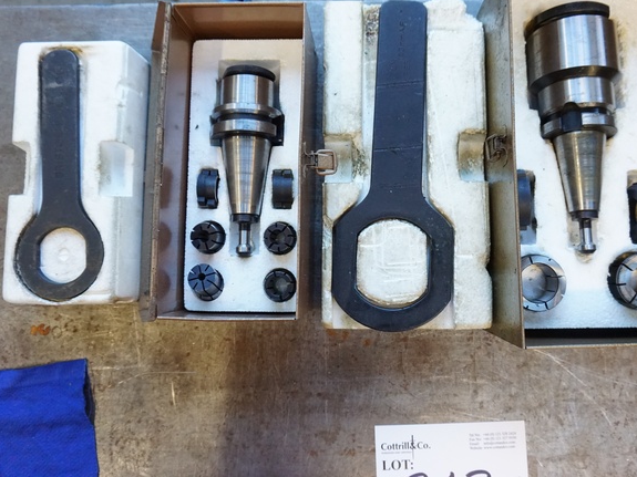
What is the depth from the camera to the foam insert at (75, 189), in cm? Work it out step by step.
Opposite edges: (82, 42), (71, 304)
True size parallel to the image plane ≈ 25.9 cm
Size in the image = √((82 − 71)² + (304 − 42)²) = 262 px
Focal length ≈ 530 px
Depth = focal length × true size ÷ size in the image = 530 × 25.9 ÷ 262 = 52.4 cm
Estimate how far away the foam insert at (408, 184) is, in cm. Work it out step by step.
Opposite edges: (400, 0), (408, 330)
True size parallel to the image plane ≈ 32.2 cm
Size in the image = √((408 − 400)² + (330 − 0)²) = 330 px
Depth = focal length × true size ÷ size in the image = 530 × 32.2 ÷ 330 = 51.7 cm
